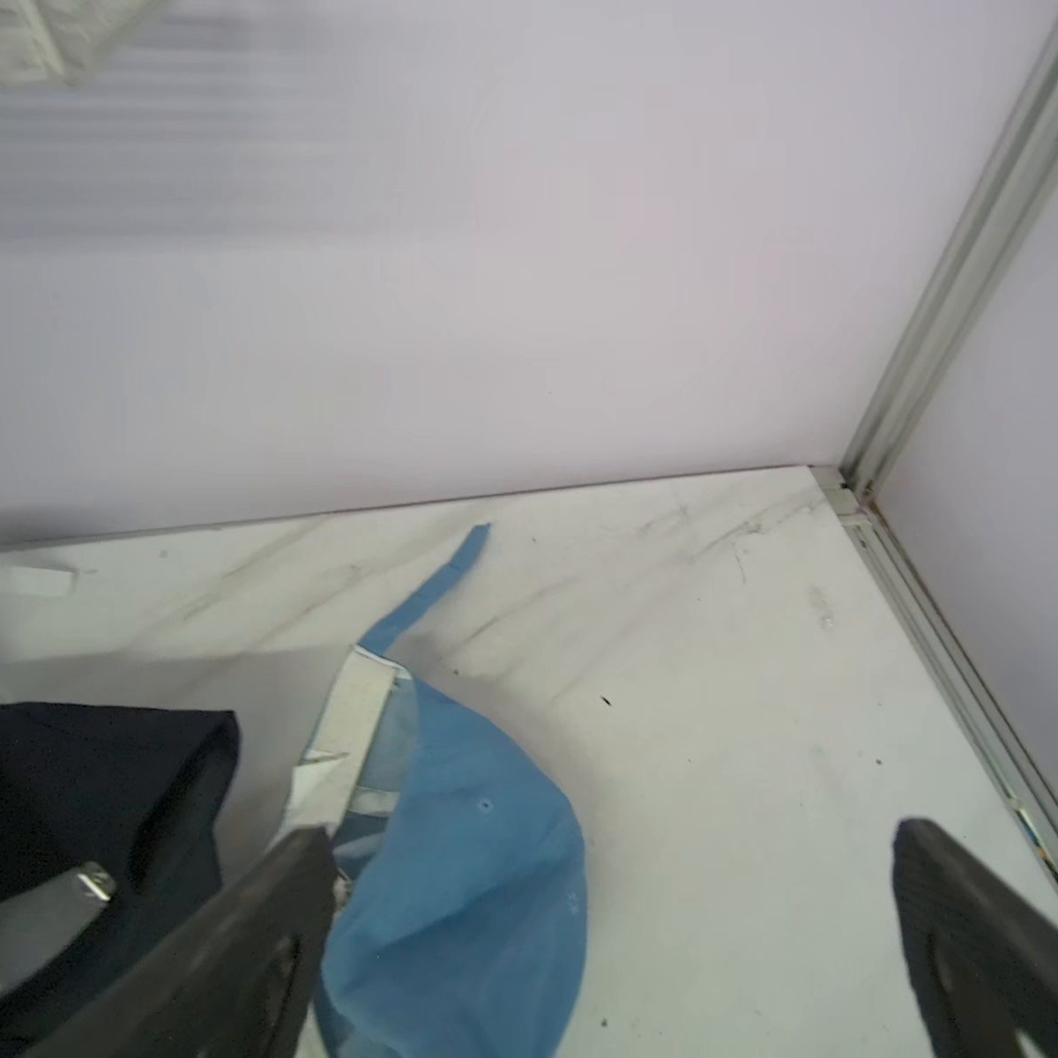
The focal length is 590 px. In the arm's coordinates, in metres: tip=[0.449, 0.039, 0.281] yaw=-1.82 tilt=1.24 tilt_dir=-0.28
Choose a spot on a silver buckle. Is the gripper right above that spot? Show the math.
Silver buckle: pixel (36, 925)
Where the gripper would land: (570, 1039)
Offset right in the picture ≈ -0.245 m
Offset up in the picture ≈ 0.031 m
Picture right, in the arm's axes = (cos(yaw), sin(yaw)) = (cos(-1.82), sin(-1.82)) = (-0.247, -0.969)
Picture up, in the arm's axes = (-sin(yaw), cos(yaw)) = (0.969, -0.247)
Move = offset right × picture right + offset up × picture up = -0.245 × (-0.247, -0.969) + 0.031 × (0.969, -0.247) = (0.091, 0.230) m
Goal = tip + move = (0.449, 0.039) + (0.091, 0.230) = (0.540, 0.269) m
Length of the move = √(0.091² + 0.230²) = 0.247 m
Lined up (within 0.02 m)? 0.247 ≥ 0.02, so no
